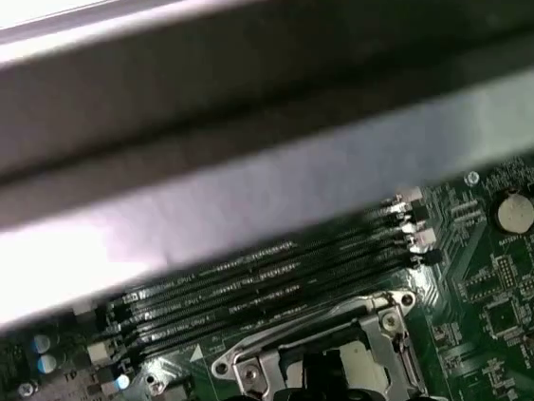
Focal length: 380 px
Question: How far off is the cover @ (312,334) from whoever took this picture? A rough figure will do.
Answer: 18 centimeters

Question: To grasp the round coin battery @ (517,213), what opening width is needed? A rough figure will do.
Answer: 2 centimeters

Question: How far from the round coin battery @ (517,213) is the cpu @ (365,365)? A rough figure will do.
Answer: 11 centimeters

